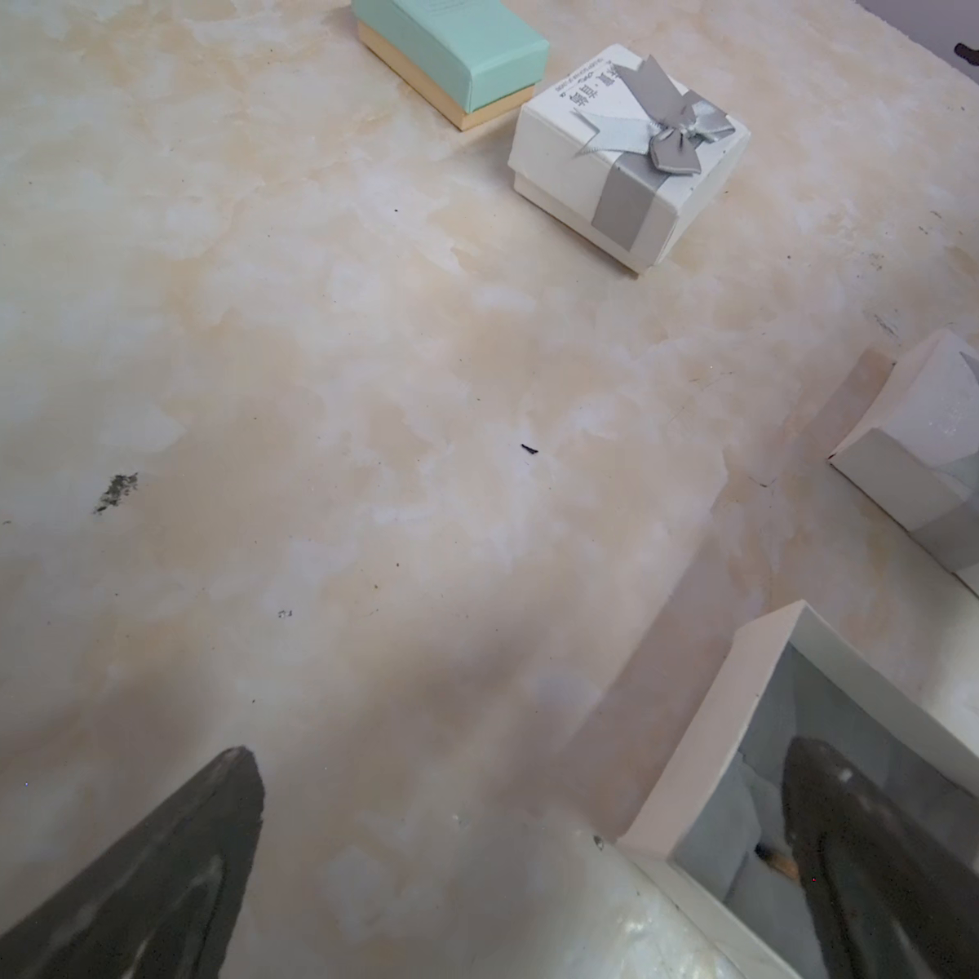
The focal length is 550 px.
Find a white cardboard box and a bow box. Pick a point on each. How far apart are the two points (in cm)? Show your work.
White cardboard box: pixel (562, 178), depth ≈ 22.3 cm
Bow box: pixel (622, 165), depth ≈ 20.7 cm
Difference across the image ≈ 2.1 cm
Depth difference = 22.3 − 20.7 = 1.6 cm
Distance = √(difference across the image² + depth difference²) = √(2.1² + 1.6²) = 2.6 cm
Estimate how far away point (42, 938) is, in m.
0.057
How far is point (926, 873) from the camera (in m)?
0.066
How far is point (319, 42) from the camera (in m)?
0.262
